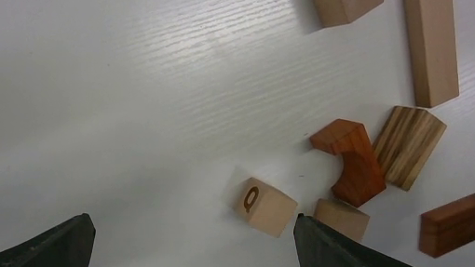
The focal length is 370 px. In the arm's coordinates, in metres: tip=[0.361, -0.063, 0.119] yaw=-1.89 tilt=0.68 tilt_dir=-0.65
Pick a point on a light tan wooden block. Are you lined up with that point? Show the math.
Light tan wooden block: at (264, 206)
Where the gripper would land if lowered straight down: (157, 169)
Gap right in the image ≈ 0.071 m
Gap up in the image ≈ -0.026 m
Image right, in the arm's axes = (cos(yaw), sin(yaw)) = (cos(-1.89), sin(-1.89)) = (-0.314, -0.949)
Image up, in the arm's axes = (-sin(yaw), cos(yaw)) = (0.949, -0.314)
Move = gap right × image right + gap up × image up = 0.071 × (-0.314, -0.949) + (-0.026) × (0.949, -0.314) = (-0.047, -0.059) m
New position = tip + move = (0.361, -0.063) + (-0.047, -0.059) = (0.314, -0.122) m
Distance to move = √((-0.047)² + (-0.059)²) = 0.075 m
Lined up (within 0.02 m)? 0.075 ≥ 0.02, so no
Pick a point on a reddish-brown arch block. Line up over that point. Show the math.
Reddish-brown arch block: at (345, 139)
Where the gripper would land if lowered straight down: (157, 169)
Gap right in the image ≈ 0.131 m
Gap up in the image ≈ 0.019 m
Image right, in the arm's axes = (cos(yaw), sin(yaw)) = (cos(-1.89), sin(-1.89)) = (-0.314, -0.949)
Image up, in the arm's axes = (-sin(yaw), cos(yaw)) = (0.949, -0.314)
Move = gap right × image right + gap up × image up = 0.131 × (-0.314, -0.949) + 0.019 × (0.949, -0.314) = (-0.023, -0.130) m
New position = tip + move = (0.361, -0.063) + (-0.023, -0.130) = (0.338, -0.193) m
Distance to move = √((-0.023)² + (-0.130)²) = 0.132 m
Lined up before the move (within 0.02 m)? 0.132 ≥ 0.02, so no
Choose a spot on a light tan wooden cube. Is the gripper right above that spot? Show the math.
Light tan wooden cube: at (348, 220)
Where the gripper would land if lowered straight down: (157, 169)
Gap right in the image ≈ 0.143 m
Gap up in the image ≈ -0.046 m
Image right, in the arm's axes = (cos(yaw), sin(yaw)) = (cos(-1.89), sin(-1.89)) = (-0.314, -0.949)
Image up, in the arm's axes = (-sin(yaw), cos(yaw)) = (0.949, -0.314)
Move = gap right × image right + gap up × image up = 0.143 × (-0.314, -0.949) + (-0.046) × (0.949, -0.314) = (-0.089, -0.121) m
New position = tip + move = (0.361, -0.063) + (-0.089, -0.121) = (0.272, -0.184) m
Distance to move = √((-0.089)² + (-0.121)²) = 0.150 m
Lined up (within 0.02 m)? 0.150 ≥ 0.02, so no
